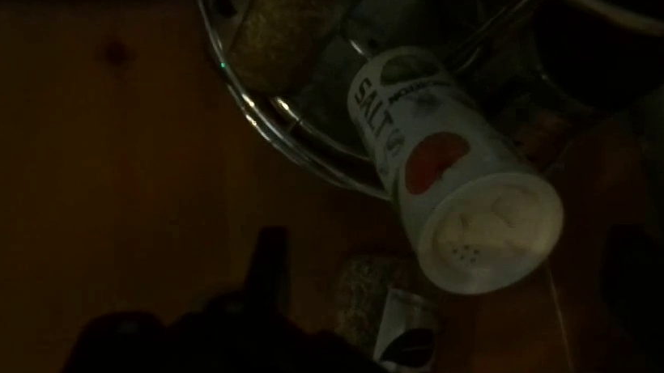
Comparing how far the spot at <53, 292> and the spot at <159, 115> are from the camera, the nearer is the spot at <53, 292>.
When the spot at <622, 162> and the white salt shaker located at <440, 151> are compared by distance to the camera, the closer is the white salt shaker located at <440, 151>.
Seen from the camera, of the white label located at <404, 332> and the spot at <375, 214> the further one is the spot at <375, 214>.
